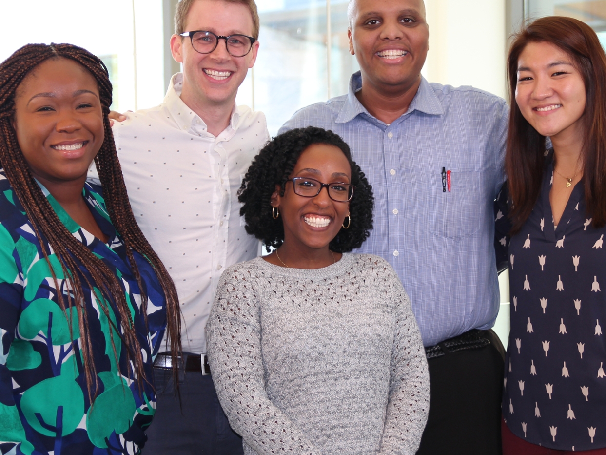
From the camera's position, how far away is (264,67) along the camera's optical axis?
6001 mm

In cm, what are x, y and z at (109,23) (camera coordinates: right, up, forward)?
(-124, 132, 564)

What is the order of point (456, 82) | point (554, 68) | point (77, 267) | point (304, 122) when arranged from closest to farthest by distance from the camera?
1. point (77, 267)
2. point (554, 68)
3. point (304, 122)
4. point (456, 82)

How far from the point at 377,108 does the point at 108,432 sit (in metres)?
1.18

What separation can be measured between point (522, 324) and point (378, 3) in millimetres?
969

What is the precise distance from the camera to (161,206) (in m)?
2.11

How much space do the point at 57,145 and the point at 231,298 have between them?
1.53ft

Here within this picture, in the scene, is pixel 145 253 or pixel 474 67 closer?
pixel 145 253

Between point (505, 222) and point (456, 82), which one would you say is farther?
point (456, 82)

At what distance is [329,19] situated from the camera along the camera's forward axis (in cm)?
578

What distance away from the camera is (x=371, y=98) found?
7.68 ft

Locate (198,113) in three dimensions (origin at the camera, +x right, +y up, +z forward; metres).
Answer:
(-0.26, 0.29, 2.21)

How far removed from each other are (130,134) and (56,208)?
0.60 meters

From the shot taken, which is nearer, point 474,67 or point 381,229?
point 381,229

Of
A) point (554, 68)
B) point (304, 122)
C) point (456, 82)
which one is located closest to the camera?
point (554, 68)

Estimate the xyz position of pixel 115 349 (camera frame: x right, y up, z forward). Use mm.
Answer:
(-335, -219, 1570)

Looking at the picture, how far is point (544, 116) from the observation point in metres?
1.91

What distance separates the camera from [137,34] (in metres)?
5.72

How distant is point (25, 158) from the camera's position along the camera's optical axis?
5.22 feet

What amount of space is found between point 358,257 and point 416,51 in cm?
69

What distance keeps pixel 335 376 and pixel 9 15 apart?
4.46 meters

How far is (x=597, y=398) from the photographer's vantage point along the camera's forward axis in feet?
5.92

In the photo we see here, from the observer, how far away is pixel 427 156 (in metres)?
2.23
